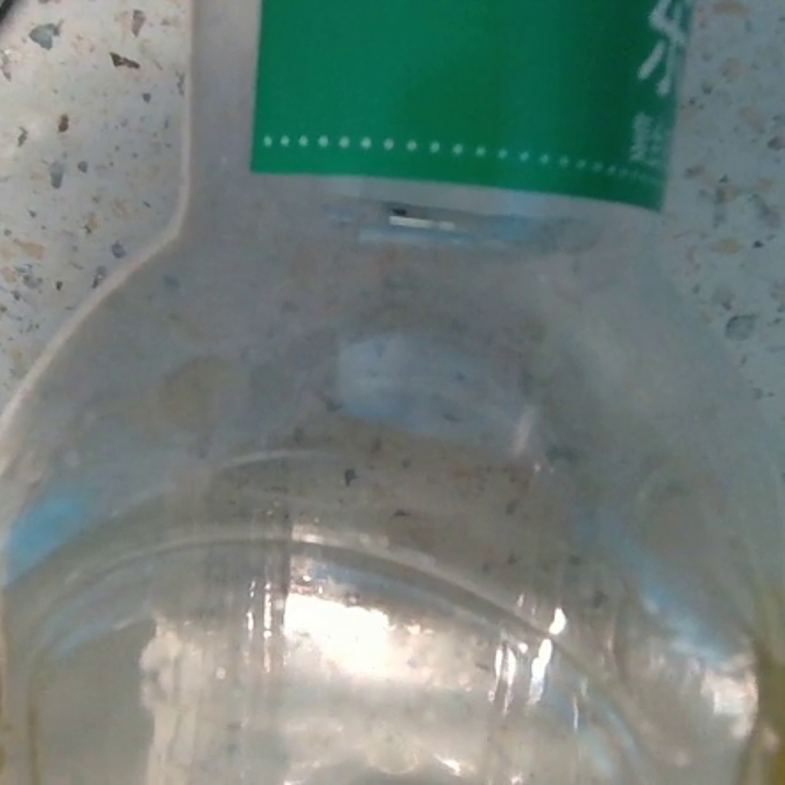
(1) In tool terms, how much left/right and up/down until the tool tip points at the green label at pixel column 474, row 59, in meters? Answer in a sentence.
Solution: The sideways and vertical offset from the gripper's axis to the green label at pixel column 474, row 59 is 0.010 metres to the right and 0.069 metres up.
